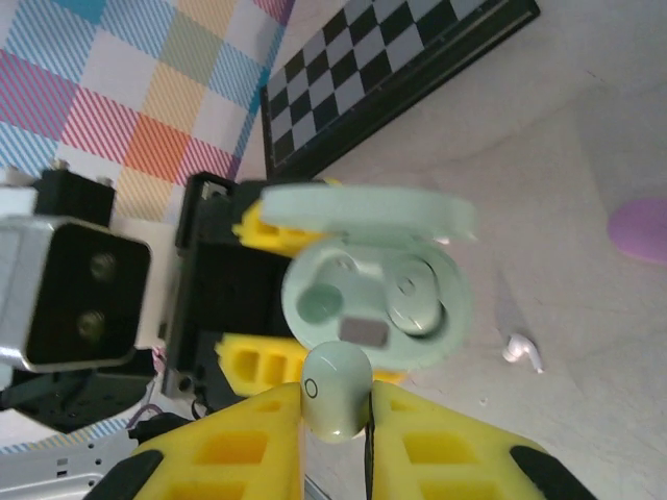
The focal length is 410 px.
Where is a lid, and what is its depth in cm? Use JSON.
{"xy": [320, 208], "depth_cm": 9.8}
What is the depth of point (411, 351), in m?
0.117
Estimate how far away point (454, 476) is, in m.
0.057
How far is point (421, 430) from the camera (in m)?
0.069
